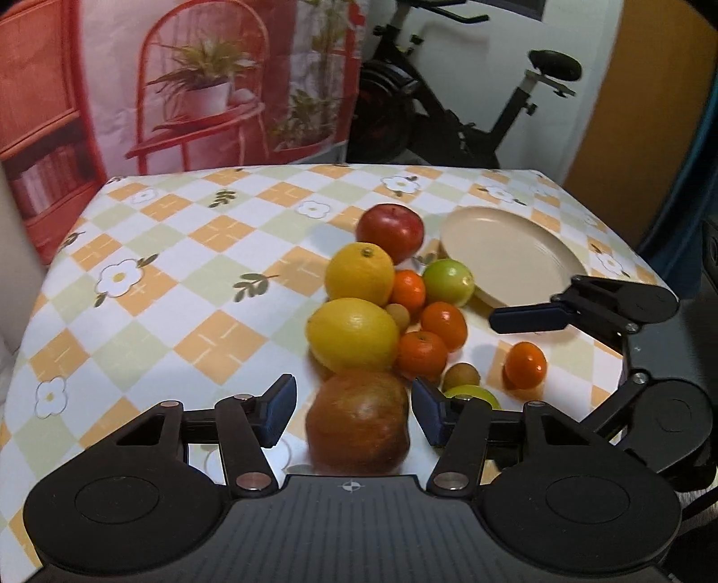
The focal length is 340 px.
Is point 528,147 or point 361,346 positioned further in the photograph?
point 528,147

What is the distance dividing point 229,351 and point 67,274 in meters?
0.233

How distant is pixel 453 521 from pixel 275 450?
6.82 inches

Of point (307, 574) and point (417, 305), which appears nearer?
point (307, 574)

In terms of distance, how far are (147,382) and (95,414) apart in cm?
5.2

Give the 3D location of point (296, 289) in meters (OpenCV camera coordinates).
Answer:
(-0.050, -0.013, 0.299)

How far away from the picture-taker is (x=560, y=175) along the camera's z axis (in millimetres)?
1253

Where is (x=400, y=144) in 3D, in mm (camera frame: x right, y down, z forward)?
(211, -697, 1342)

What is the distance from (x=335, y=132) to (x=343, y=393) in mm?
1309

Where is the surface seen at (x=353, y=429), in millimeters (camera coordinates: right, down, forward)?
(1, 56, 141)

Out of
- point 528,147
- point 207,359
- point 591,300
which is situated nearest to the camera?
point 591,300

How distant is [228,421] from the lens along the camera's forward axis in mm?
87

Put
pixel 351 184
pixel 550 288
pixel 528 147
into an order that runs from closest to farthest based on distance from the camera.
pixel 550 288, pixel 351 184, pixel 528 147

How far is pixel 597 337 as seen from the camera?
161 mm

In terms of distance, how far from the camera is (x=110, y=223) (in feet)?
1.112

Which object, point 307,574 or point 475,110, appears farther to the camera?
point 475,110

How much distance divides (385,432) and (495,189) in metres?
0.505

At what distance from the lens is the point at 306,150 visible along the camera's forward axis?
1149 mm

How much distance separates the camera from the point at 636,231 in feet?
2.393

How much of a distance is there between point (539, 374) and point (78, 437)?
35.5 centimetres

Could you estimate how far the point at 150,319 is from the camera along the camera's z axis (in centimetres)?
25.2

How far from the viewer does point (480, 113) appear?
1.285 metres

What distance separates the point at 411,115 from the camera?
123.4cm
